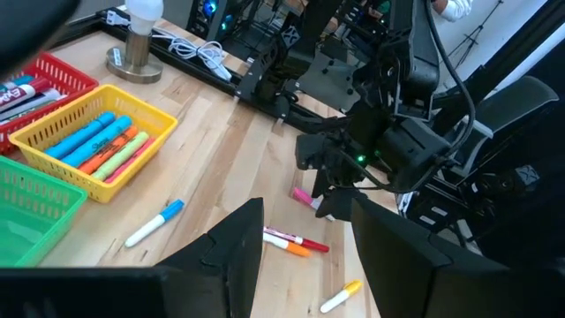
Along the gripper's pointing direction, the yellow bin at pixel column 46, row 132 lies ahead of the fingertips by 0.221 metres.
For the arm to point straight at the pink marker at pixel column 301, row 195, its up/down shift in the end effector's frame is 0.169 metres down.
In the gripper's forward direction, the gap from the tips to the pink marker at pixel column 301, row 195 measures 0.350 metres.
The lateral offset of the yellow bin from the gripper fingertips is 0.286 metres to the left.
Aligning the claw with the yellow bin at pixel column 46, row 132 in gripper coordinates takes 0.286 metres to the left and 0.024 metres down.
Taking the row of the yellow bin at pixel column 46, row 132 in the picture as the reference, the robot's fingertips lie below it.
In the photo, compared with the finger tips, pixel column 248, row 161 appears higher.
